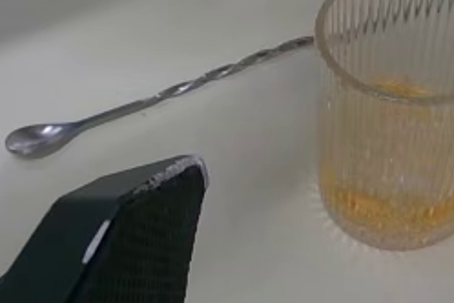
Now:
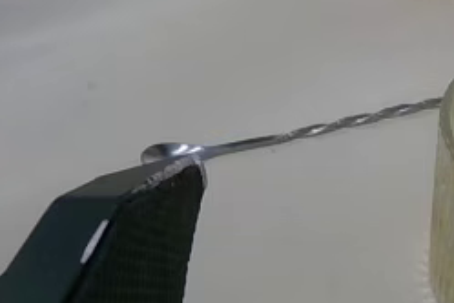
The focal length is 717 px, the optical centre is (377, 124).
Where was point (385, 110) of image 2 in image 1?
[246, 58]
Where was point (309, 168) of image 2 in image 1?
[184, 125]
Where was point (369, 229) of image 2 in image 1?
[256, 170]
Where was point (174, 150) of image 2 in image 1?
[42, 132]
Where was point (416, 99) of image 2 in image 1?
[275, 44]
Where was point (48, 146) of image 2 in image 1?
out of view
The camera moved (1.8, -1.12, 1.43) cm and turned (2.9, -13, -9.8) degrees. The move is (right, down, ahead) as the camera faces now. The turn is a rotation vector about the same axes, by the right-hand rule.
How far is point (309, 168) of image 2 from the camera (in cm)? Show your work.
In image 1: (184, 125)
Lens distortion: small
Corrected for the turn = (184, 125) rotated by (-2.9, 13, 9.8) degrees = (350, 142)
Shift in x = 350 - 309 = 41 px
Pixels from centre = 350 - 377 = -27 px
Depth = (focal length * move right - pixels from centre * move ahead) / shift = (717 * 1.8 - (-27) * 1.43) / 41 = (1290.6 - (-38.61)) / 41 = 1329.21 / 41 = 32.4 cm
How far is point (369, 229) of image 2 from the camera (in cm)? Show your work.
In image 1: (256, 170)
Lens distortion: small
Corrected for the turn = (256, 170) rotated by (-2.9, 13, 9.8) degrees = (410, 198)
Shift in x = 410 - 369 = 41 px
Pixels from centre = 410 - 377 = 33 px
Depth = (focal length * move right - pixels from centre * move ahead) / shift = (717 * 1.8 - 33 * 1.43) / 41 = (1290.6 - 47.19) / 41 = 1243.41 / 41 = 30.3 cm
